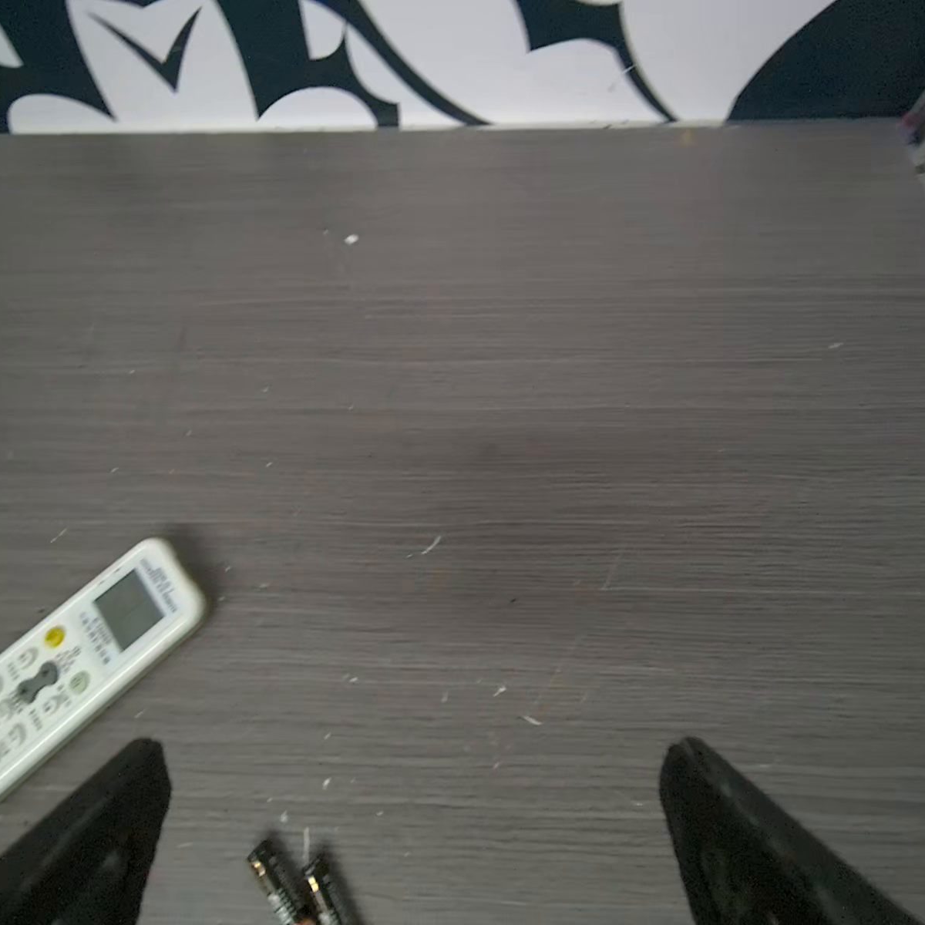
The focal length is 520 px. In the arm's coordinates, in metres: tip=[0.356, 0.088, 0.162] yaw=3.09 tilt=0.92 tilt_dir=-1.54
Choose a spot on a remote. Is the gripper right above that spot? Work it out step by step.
Remote: pixel (12, 714)
Where the gripper would land: (449, 747)
Offset right in the image ~ -0.191 m
Offset up in the image ~ 0.012 m
Image right, in the arm's axes = (cos(yaw), sin(yaw)) = (cos(3.09), sin(3.09)) = (-0.999, 0.052)
Image up, in the arm's axes = (-sin(yaw), cos(yaw)) = (-0.052, -0.999)
Move = offset right * image right + offset up * image up = -0.191 * (-0.999, 0.052) + 0.012 * (-0.052, -0.999) = (0.190, -0.022) m
Target = tip + move = (0.356, 0.088) + (0.190, -0.022) = (0.546, 0.066) m
Length of the move = sqrt(0.190**2 + (-0.022)**2) = 0.191 m
Lined up (within 0.02 m)? 0.191 >= 0.02, so no
